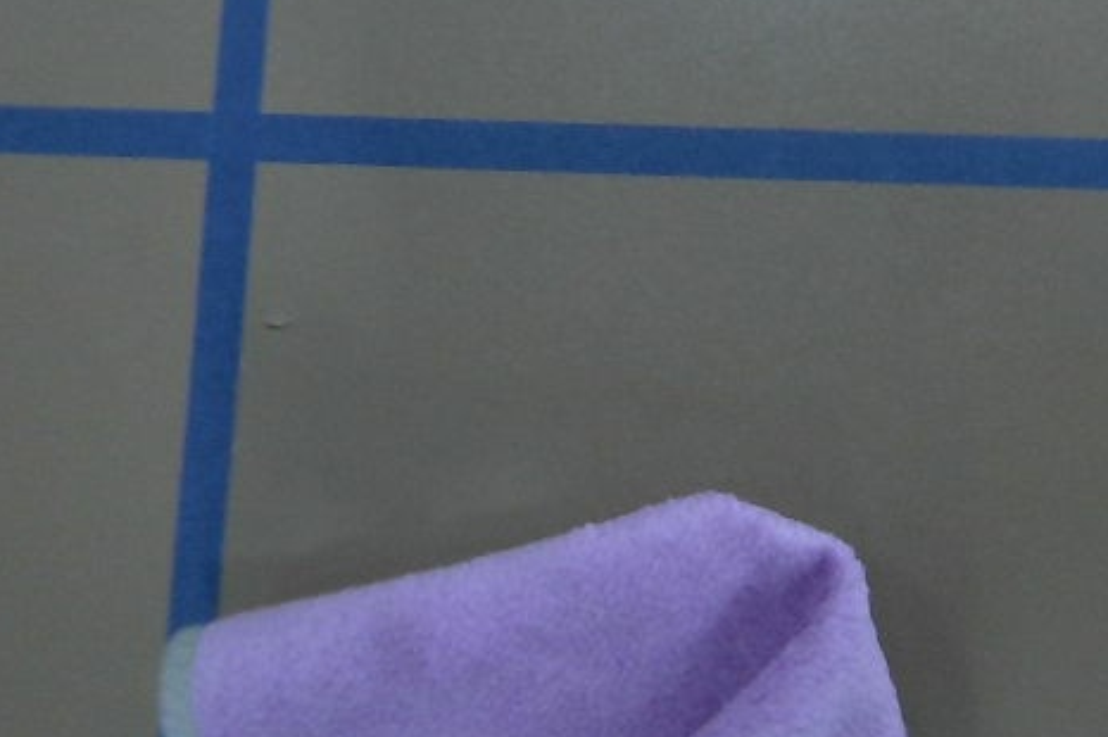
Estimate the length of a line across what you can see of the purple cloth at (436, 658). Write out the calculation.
Actual size ≈ 12.2 cm
Opposite edges: (170, 658), (880, 658)
Size in the image = 880 − 170 = 710 px
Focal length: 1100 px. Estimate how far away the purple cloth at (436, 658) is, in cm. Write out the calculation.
Distance = focal length × actual size / size in the image = 1100 × 12.2 / 710 = 18.9 cm
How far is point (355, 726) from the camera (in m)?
0.18
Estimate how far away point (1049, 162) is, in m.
0.21
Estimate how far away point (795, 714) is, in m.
0.18
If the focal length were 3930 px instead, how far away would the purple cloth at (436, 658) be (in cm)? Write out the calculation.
Distance = focal length × actual size / size in the image = 3930 × 12.2 / 710 = 67.5 cm
